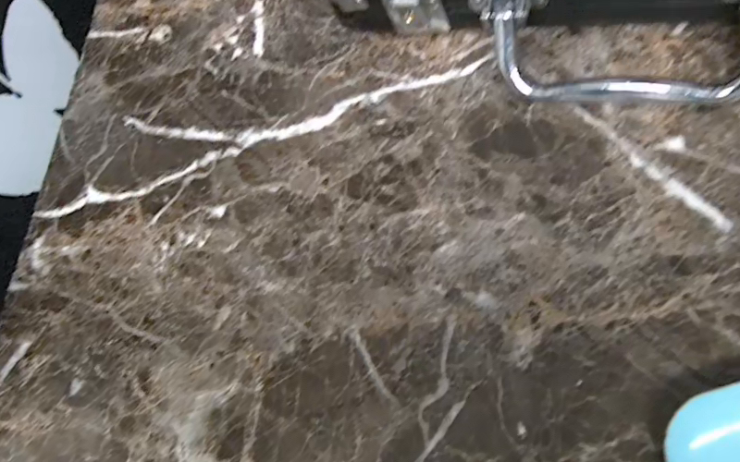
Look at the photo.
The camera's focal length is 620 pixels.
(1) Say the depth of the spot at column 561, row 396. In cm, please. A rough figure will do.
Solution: 22 cm.
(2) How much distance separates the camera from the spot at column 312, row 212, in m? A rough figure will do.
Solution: 0.31 m.
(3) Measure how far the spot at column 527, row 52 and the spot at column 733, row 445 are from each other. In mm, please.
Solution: 185 mm.
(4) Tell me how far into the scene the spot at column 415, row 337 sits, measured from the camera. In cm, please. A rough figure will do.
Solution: 26 cm.
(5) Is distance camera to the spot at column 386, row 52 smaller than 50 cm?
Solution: Yes.
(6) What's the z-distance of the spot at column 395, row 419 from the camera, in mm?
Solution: 249 mm.
